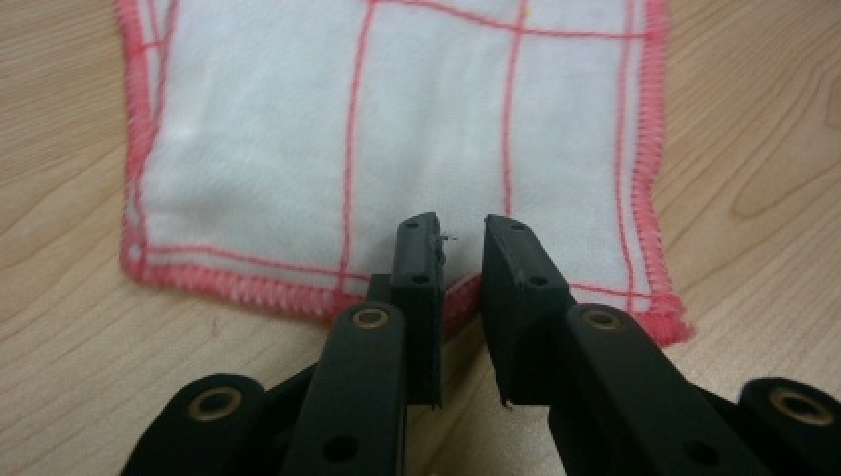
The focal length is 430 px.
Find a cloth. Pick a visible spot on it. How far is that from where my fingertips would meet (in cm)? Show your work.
Where the fingertips would meet: pixel (457, 266), depth ≈ 11.4 cm
Cloth: pixel (338, 116), depth ≈ 13.5 cm
Ahead = object depth − fingertip depth = 13.5 − 11.4 = 2.1 cm
Right of the fingertips ≈ -3.5 cm
Down from the fingertips ≈ -4.6 cm
Total distance = √(ahead² + right² + down²) = √(2.1² + (-3.5)² + (-4.6)²) = 6.1 cm
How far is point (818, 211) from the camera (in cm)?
13.0
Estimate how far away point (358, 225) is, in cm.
12.0
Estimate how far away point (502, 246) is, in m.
0.085
